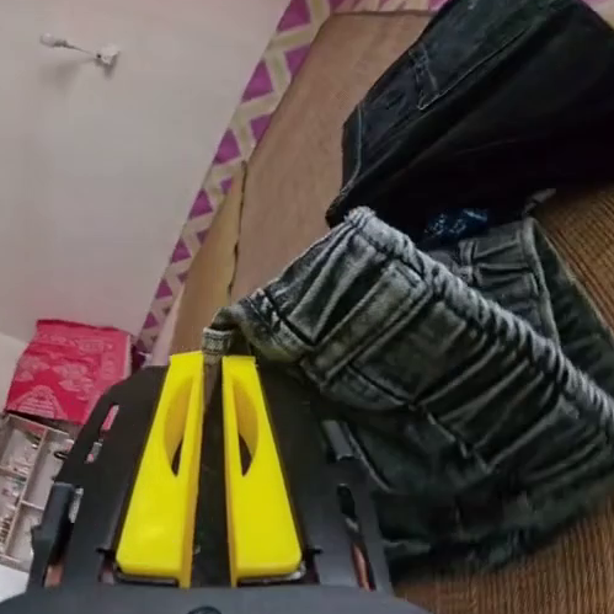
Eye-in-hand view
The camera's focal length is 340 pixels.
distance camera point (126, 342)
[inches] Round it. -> 108 in
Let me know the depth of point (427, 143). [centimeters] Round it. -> 33 cm
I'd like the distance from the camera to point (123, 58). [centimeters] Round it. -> 139 cm
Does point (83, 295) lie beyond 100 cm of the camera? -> Yes
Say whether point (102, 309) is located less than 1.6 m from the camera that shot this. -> No
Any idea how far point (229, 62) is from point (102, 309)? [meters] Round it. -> 2.13 m
